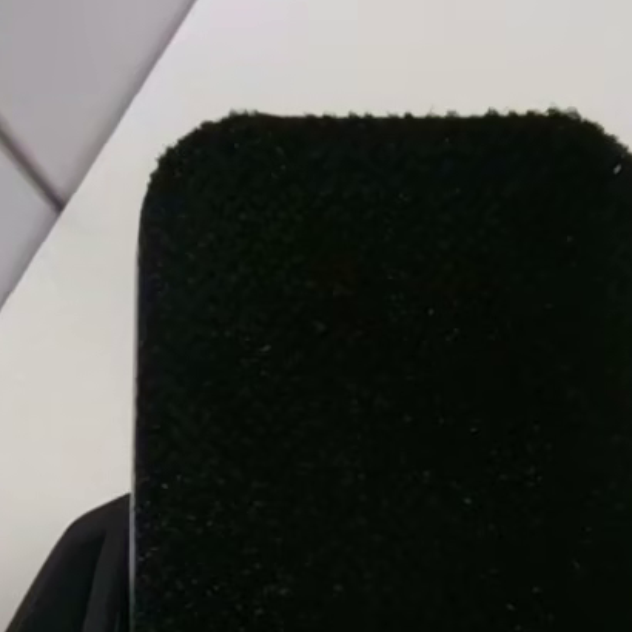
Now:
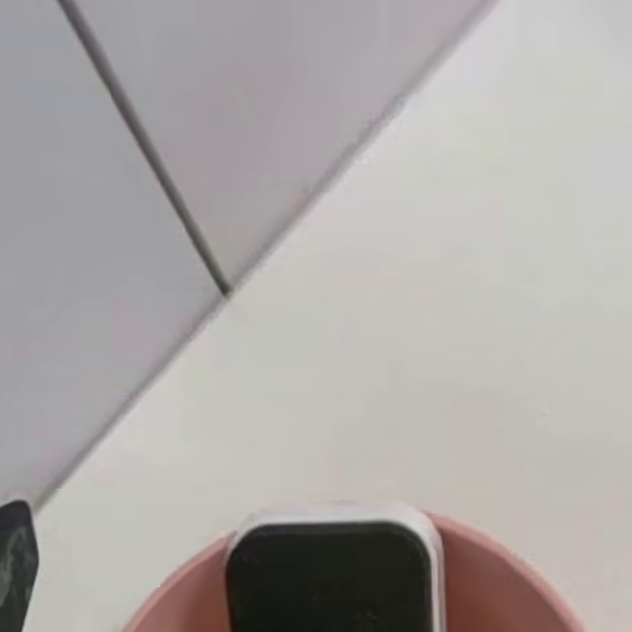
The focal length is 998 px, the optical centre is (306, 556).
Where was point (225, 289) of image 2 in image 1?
[56, 202]
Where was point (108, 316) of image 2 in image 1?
out of view
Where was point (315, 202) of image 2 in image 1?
[156, 79]
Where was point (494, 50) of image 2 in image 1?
out of view
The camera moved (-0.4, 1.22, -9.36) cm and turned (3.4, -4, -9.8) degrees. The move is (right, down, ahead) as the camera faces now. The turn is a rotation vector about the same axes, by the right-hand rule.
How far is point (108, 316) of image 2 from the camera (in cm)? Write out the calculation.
In image 1: out of view, so can't triangulate
Depth by eye ≈ 36.4 cm
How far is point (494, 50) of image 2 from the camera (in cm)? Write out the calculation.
In image 1: out of view, so can't triangulate
Depth by eye ≈ 42.0 cm
